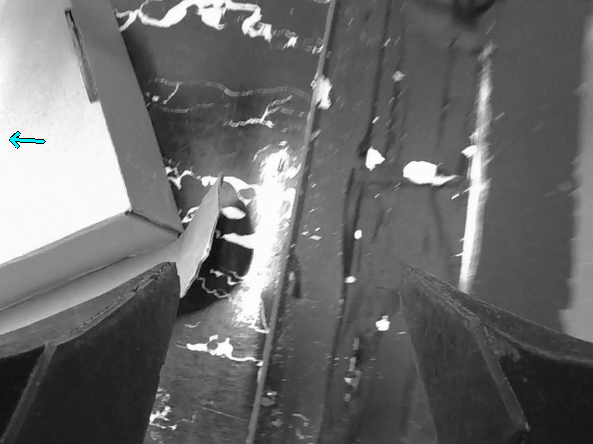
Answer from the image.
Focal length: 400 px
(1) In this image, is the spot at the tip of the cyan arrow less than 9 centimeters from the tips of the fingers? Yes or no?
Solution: no
